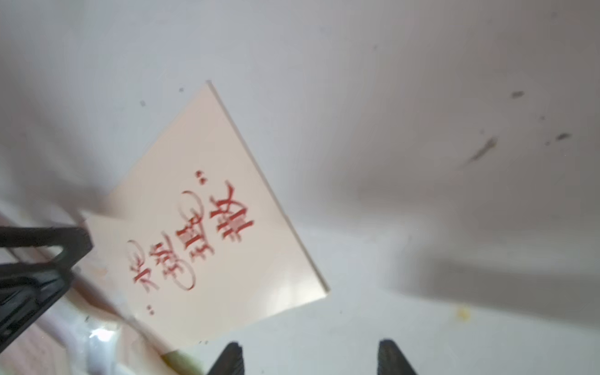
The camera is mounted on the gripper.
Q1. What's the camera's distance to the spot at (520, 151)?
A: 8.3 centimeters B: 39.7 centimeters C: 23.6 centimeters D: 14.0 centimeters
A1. A

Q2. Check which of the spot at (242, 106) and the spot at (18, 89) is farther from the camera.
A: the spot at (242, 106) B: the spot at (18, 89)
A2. B

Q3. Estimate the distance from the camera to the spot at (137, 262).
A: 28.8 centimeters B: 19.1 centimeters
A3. B

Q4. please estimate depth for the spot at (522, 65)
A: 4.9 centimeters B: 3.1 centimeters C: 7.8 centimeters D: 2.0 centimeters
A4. C

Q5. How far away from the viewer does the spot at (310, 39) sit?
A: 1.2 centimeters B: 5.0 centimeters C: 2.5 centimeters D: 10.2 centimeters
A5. D

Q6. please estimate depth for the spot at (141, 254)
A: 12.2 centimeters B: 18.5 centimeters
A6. B

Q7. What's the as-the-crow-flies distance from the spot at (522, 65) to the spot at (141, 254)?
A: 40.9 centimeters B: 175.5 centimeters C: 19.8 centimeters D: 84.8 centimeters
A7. C

